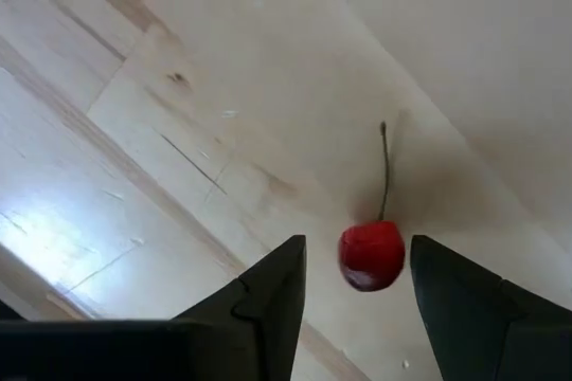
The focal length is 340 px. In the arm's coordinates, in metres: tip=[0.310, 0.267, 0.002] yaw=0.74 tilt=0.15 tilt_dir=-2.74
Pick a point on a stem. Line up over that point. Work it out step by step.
Stem: pixel (387, 164)
Where the gripper would land: (365, 253)
Gap right in the picture ≈ 0.006 m
Gap up in the picture ≈ 0.026 m
Picture right, in the arm's axes = (cos(yaw), sin(yaw)) = (cos(0.74), sin(0.74)) = (0.738, 0.674)
Picture up, in the arm's axes = (-sin(yaw), cos(yaw)) = (-0.674, 0.738)
Move = gap right * picture right + gap up * picture up = 0.006 * (0.738, 0.674) + 0.026 * (-0.674, 0.738) = (-0.013, 0.023) m
Goal = tip + move = (0.310, 0.267) + (-0.013, 0.023) = (0.297, 0.290) m
Distance to move = sqrt((-0.013)^2 + 0.023^2) = 0.026 m
Lined up before moving (within 0.02 m)? 0.026 >= 0.02, so no
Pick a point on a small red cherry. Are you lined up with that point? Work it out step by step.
Small red cherry: pixel (370, 242)
Where the gripper would land: (365, 253)
Gap right in the picture ≈ 0.002 m
Gap up in the picture ≈ 0.005 m
Picture right, in the arm's axes = (cos(yaw), sin(yaw)) = (cos(0.74), sin(0.74)) = (0.738, 0.674)
Picture up, in the arm's axes = (-sin(yaw), cos(yaw)) = (-0.674, 0.738)
Move = gap right * picture right + gap up * picture up = 0.002 * (0.738, 0.674) + 0.005 * (-0.674, 0.738) = (-0.002, 0.005) m
Goal = tip + move = (0.310, 0.267) + (-0.002, 0.005) = (0.308, 0.272) m
Distance to move = sqrt((-0.002)^2 + 0.005^2) = 0.005 m
Lined up (within 0.02 m)? 0.005 < 0.02, so yes
